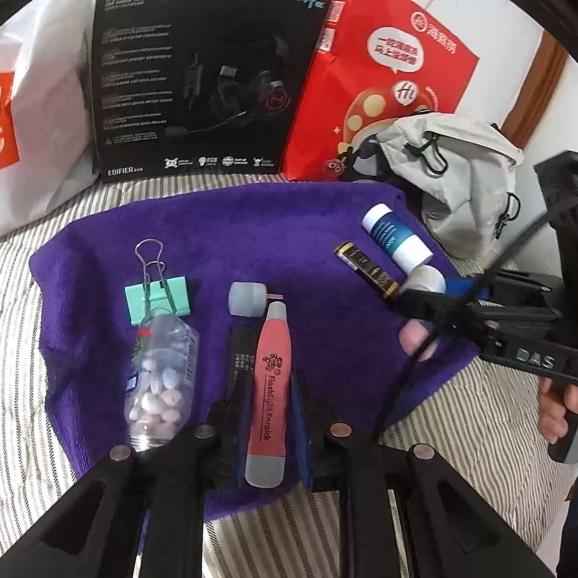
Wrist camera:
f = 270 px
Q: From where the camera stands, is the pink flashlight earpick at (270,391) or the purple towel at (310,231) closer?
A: the pink flashlight earpick
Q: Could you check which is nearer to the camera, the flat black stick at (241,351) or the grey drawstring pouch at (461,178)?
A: the flat black stick
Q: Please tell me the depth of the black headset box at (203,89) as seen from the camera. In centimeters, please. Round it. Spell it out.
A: nineteen centimetres
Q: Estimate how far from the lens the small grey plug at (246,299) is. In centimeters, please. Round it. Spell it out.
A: seventeen centimetres
